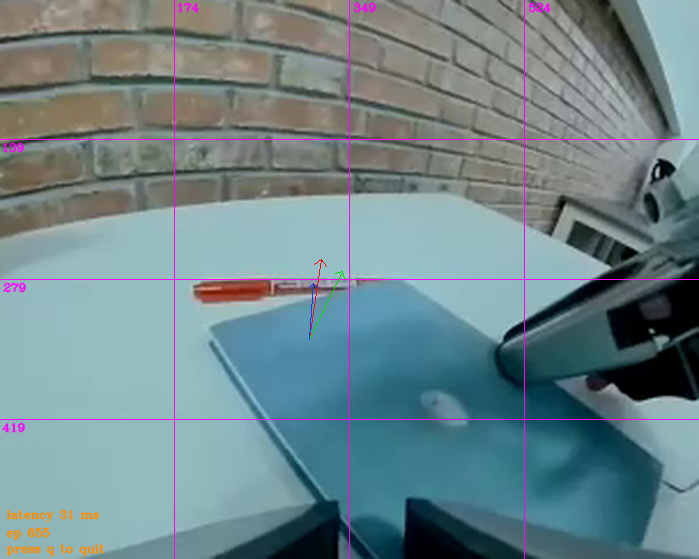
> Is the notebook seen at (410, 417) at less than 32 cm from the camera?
yes
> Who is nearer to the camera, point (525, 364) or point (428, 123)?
point (525, 364)
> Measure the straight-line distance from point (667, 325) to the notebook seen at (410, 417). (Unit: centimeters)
approx. 12.5 cm
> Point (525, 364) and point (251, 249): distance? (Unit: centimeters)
approx. 23.1 cm
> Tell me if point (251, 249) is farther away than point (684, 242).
yes
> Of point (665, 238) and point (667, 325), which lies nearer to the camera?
point (667, 325)
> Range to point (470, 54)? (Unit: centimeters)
approx. 65.9 cm
